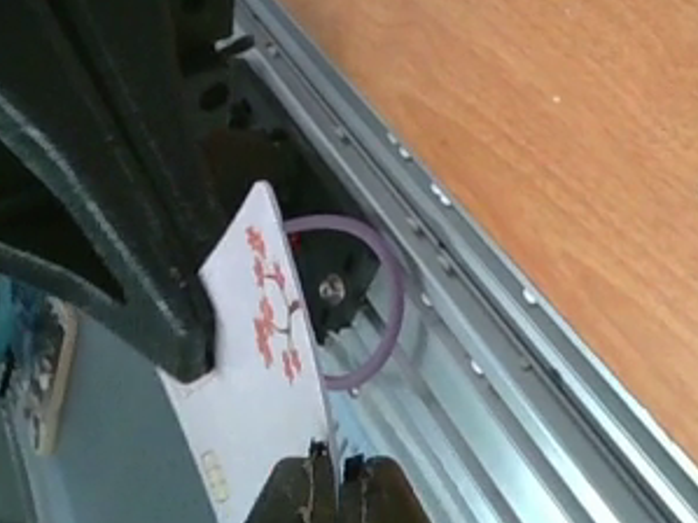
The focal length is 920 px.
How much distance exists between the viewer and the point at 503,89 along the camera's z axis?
385mm

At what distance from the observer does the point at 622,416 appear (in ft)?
1.138

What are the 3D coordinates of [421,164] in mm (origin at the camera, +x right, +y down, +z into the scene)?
(34, -46, 435)

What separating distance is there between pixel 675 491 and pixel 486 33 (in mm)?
196

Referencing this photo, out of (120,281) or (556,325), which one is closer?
(120,281)

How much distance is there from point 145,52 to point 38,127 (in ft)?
0.072

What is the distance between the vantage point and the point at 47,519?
0.862 meters

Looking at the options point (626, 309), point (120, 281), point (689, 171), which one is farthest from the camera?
point (626, 309)

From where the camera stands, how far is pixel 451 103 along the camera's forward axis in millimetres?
411

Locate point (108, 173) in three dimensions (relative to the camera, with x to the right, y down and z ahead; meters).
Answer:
(-0.036, -0.013, 0.136)

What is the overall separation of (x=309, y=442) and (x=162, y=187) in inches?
1.88

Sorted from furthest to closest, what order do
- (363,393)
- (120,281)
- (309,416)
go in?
(363,393) → (120,281) → (309,416)

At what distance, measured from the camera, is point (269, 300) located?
0.379 ft

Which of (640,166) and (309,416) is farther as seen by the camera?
(640,166)

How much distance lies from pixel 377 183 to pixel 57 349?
0.471 m

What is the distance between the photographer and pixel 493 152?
15.31 inches

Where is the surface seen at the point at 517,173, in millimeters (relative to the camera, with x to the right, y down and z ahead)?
(69, -36, 377)

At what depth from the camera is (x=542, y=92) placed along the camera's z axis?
1.199 feet

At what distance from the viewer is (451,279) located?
1.374ft

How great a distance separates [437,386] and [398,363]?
0.090 ft

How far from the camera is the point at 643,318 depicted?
1.071 feet

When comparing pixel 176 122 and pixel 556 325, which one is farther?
pixel 556 325

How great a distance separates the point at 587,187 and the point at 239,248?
251 millimetres
